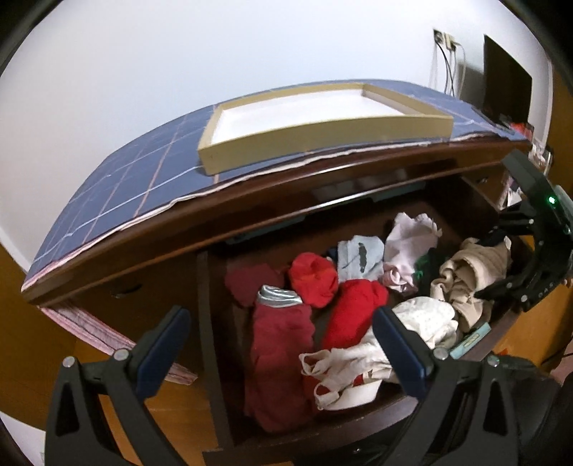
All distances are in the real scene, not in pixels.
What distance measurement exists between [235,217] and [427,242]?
0.25 meters

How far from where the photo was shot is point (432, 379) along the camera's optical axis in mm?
54

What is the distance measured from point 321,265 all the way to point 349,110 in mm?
249

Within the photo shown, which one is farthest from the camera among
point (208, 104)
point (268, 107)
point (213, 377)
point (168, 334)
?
point (208, 104)

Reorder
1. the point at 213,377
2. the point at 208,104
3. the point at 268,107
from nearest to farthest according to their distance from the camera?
the point at 213,377 → the point at 268,107 → the point at 208,104

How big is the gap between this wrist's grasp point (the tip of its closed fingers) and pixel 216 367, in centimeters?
7.1

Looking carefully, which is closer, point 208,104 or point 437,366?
point 437,366

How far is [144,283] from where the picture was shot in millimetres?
262

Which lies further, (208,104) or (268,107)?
(208,104)

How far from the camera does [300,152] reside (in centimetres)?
19.9

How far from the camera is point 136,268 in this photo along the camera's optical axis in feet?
0.66

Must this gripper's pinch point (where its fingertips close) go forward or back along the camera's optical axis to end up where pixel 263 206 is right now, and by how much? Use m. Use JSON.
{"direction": "forward", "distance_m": 0.061}

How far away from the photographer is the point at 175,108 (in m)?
0.51

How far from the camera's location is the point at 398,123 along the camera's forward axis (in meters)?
0.18

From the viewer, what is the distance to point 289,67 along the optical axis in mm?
507

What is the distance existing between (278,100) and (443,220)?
1.235 ft

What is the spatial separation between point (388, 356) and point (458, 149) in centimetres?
27.3

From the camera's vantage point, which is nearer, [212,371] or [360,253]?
[212,371]

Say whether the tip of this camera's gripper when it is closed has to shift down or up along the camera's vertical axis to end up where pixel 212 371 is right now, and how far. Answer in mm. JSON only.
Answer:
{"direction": "down", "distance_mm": 57}

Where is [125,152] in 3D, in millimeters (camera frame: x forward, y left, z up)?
(404, 384, 224)

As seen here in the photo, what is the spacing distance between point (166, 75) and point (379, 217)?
0.66 meters

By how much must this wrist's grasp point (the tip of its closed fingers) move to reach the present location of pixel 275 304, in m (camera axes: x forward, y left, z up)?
(0.096, 0.006, -0.030)

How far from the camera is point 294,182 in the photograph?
0.18m

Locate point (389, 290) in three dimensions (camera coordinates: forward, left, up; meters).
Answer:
(0.240, -0.133, -0.058)

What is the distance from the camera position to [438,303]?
0.474 feet

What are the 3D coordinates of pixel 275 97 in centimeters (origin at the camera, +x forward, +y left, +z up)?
(36.0, 1.2, 28.5)

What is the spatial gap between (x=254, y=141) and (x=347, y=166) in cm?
8.8
